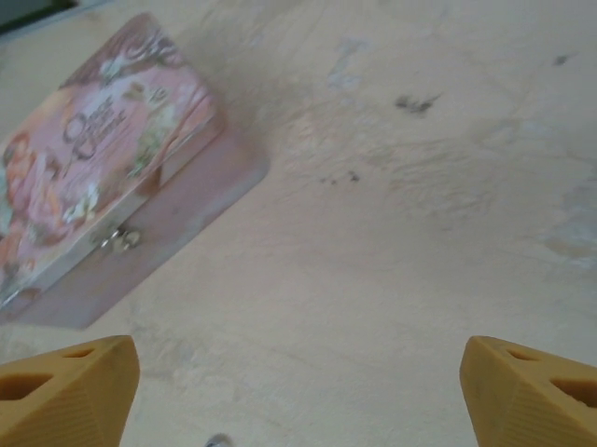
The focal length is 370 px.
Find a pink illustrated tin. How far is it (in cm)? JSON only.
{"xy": [127, 160], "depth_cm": 26.6}
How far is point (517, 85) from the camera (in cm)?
26.0
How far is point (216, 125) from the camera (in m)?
0.253
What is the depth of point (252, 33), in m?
0.396
